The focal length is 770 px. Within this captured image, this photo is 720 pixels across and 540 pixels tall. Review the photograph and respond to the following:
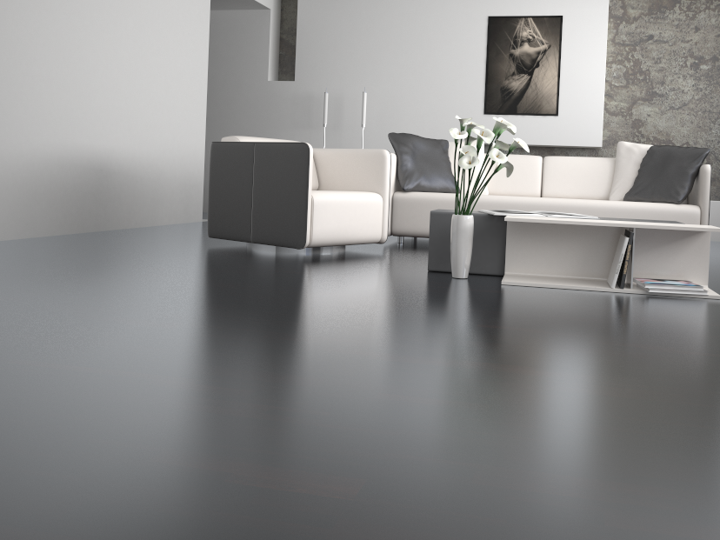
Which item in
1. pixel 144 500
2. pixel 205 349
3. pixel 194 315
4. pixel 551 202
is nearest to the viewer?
pixel 144 500

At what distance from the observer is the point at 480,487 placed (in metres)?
1.23

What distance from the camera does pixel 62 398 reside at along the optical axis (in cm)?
162

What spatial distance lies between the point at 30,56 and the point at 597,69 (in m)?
5.14

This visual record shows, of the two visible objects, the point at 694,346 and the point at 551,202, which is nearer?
the point at 694,346

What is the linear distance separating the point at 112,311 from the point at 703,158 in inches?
164

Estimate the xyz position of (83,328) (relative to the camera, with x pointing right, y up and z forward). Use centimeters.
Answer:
(-81, -17, 231)

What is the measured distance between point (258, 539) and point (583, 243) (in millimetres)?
3008

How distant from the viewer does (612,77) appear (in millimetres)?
7564

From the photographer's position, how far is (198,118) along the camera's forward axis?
6880mm

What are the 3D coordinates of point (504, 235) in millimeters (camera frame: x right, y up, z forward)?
(737, 177, 3869)

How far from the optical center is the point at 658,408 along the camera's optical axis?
5.53ft

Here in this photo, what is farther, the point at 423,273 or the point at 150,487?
the point at 423,273

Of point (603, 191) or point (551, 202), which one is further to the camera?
point (603, 191)

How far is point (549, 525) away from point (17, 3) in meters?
4.65

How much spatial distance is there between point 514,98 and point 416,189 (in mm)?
2595

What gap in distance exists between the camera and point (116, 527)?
1070 millimetres

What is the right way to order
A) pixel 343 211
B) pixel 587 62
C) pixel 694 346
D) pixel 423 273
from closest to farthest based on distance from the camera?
pixel 694 346, pixel 423 273, pixel 343 211, pixel 587 62

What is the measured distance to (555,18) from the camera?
7.38 metres

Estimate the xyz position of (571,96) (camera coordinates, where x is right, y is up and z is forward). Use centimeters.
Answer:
(211, 173, 743)

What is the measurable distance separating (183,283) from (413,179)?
2.65 meters

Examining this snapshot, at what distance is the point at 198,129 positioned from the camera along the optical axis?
6898 mm

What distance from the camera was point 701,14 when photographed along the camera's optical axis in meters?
7.26
